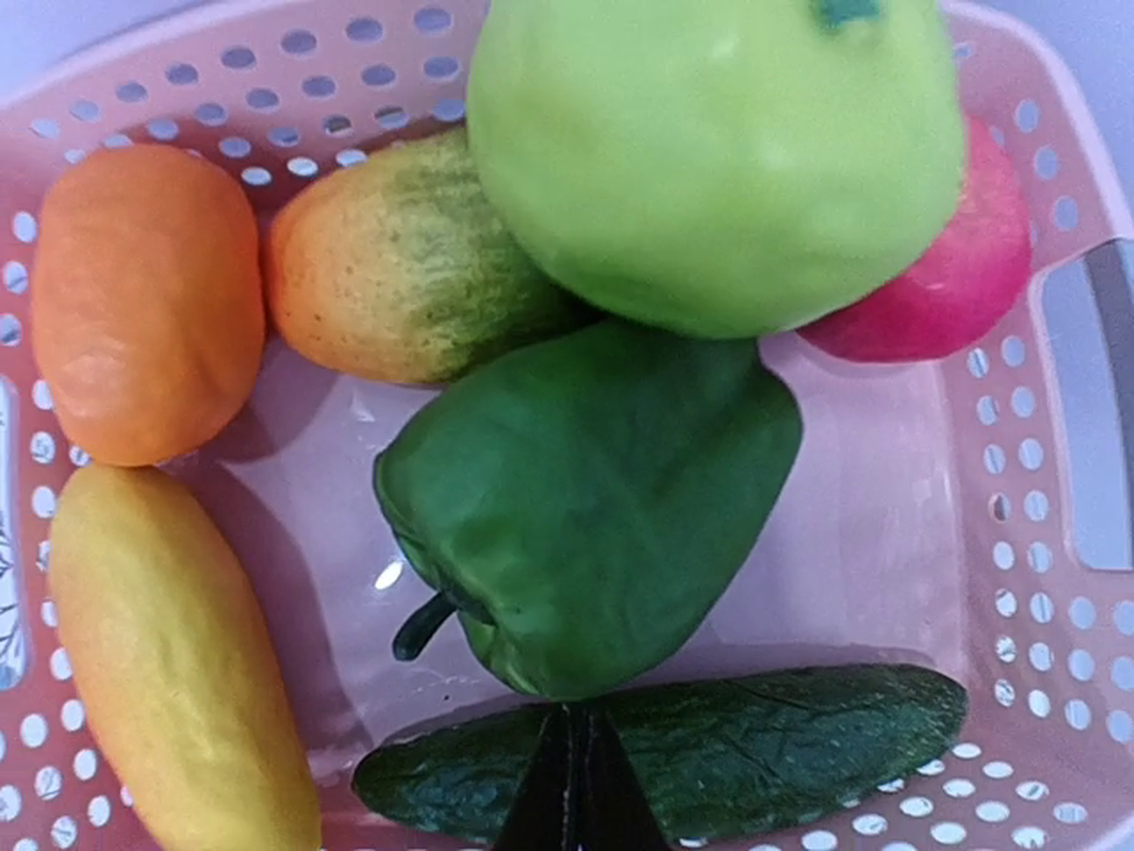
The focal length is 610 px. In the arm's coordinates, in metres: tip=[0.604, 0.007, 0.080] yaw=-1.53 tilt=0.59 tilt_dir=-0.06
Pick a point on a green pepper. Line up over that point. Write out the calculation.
Green pepper: pixel (580, 495)
Going straight down, the gripper lands at: (573, 708)
Error right in the picture ≈ 0.002 m
Error up in the picture ≈ 0.041 m
Picture right, in the arm's axes = (cos(yaw), sin(yaw)) = (cos(-1.53), sin(-1.53)) = (0.041, -0.999)
Picture up, in the arm's axes = (-sin(yaw), cos(yaw)) = (0.999, 0.041)
Move = error right * picture right + error up * picture up = 0.002 * (0.041, -0.999) + 0.041 * (0.999, 0.041) = (0.041, 0.000) m
Goal = tip + move = (0.604, 0.007) + (0.041, 0.000) = (0.645, 0.007) m
Distance to move = sqrt(0.041^2 + 0.000^2) = 0.041 m
Lined up already (within 0.02 m)? 0.041 >= 0.02, so no
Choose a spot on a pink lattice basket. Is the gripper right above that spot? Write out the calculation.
Pink lattice basket: pixel (918, 541)
Going straight down, the gripper lands at: (573, 708)
Error right in the picture ≈ 0.112 m
Error up in the picture ≈ 0.022 m
Picture right, in the arm's axes = (cos(yaw), sin(yaw)) = (cos(-1.53), sin(-1.53)) = (0.041, -0.999)
Picture up, in the arm's axes = (-sin(yaw), cos(yaw)) = (0.999, 0.041)
Move = error right * picture right + error up * picture up = 0.112 * (0.041, -0.999) + 0.022 * (0.999, 0.041) = (0.027, -0.111) m
Goal = tip + move = (0.604, 0.007) + (0.027, -0.111) = (0.631, -0.104) m
Distance to move = sqrt(0.027^2 + (-0.111)^2) = 0.114 m
Lined up (within 0.02 m)? 0.114 >= 0.02, so no
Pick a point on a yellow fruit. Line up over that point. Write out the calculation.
Yellow fruit: pixel (163, 633)
Going straight down, the gripper lands at: (573, 708)
Error right in the picture ≈ -0.087 m
Error up in the picture ≈ 0.012 m
Picture right, in the arm's axes = (cos(yaw), sin(yaw)) = (cos(-1.53), sin(-1.53)) = (0.041, -0.999)
Picture up, in the arm's axes = (-sin(yaw), cos(yaw)) = (0.999, 0.041)
Move = error right * picture right + error up * picture up = -0.087 * (0.041, -0.999) + 0.012 * (0.999, 0.041) = (0.008, 0.087) m
Goal = tip + move = (0.604, 0.007) + (0.008, 0.087) = (0.612, 0.094) m
Distance to move = sqrt(0.008^2 + 0.087^2) = 0.087 m
Lined up already (within 0.02 m)? 0.087 >= 0.02, so no
